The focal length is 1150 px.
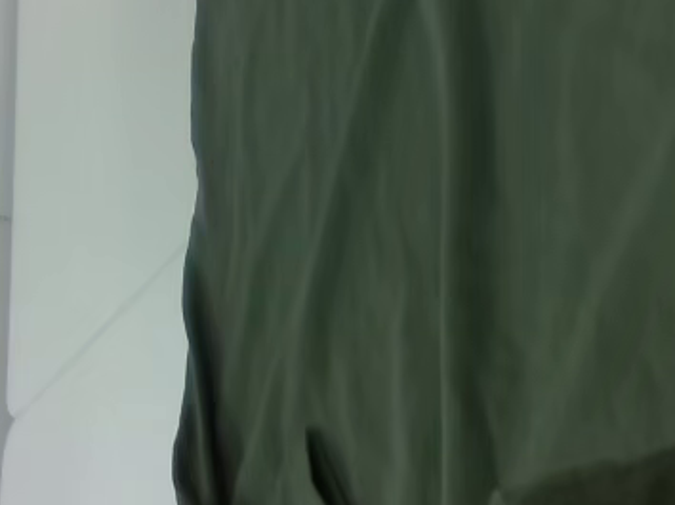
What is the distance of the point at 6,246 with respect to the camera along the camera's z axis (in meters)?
1.00

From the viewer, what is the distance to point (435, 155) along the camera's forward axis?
1.351ft

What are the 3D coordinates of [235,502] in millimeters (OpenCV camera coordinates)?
(-45, 110, 504)

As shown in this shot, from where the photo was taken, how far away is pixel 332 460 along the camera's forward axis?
44.4cm

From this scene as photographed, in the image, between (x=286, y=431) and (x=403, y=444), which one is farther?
(x=286, y=431)

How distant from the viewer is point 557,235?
0.35m

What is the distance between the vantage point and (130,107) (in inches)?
29.30

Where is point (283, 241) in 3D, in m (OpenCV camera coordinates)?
(-0.024, -0.005, 0.512)

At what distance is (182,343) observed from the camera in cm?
61.0

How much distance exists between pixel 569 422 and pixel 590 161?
0.08m

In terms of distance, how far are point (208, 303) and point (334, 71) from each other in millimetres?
145

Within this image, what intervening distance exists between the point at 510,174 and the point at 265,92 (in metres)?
0.21

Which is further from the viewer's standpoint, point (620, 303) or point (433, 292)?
point (433, 292)

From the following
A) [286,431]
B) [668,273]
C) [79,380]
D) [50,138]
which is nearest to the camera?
[668,273]

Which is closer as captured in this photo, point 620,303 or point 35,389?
point 620,303

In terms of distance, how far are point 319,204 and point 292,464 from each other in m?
0.11

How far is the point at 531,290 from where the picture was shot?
354 millimetres

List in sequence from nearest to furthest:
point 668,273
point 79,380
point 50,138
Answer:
1. point 668,273
2. point 79,380
3. point 50,138

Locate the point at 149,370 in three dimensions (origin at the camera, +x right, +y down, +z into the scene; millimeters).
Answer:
(-105, 66, 643)

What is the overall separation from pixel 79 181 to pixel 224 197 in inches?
10.94

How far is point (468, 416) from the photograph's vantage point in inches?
14.25

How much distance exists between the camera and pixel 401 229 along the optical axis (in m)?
0.43

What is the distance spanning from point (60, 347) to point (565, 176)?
53.5 cm
